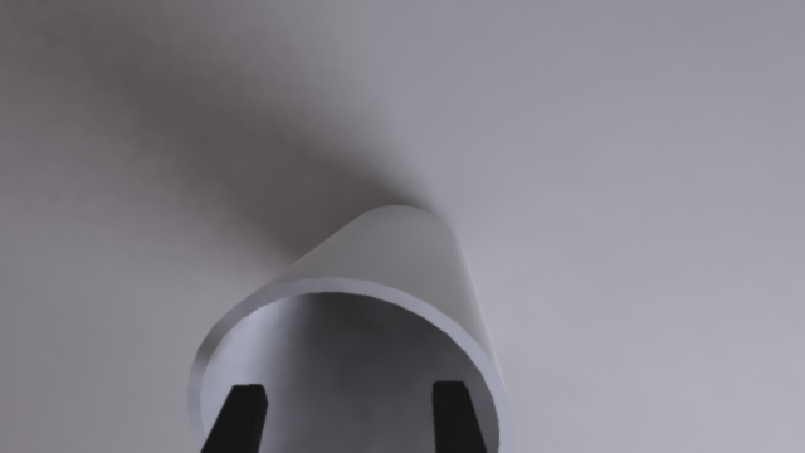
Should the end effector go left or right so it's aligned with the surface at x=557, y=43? Right.
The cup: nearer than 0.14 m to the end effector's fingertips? Yes.
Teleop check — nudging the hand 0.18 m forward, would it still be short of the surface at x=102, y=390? No.
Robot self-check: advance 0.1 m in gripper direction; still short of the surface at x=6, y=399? No.
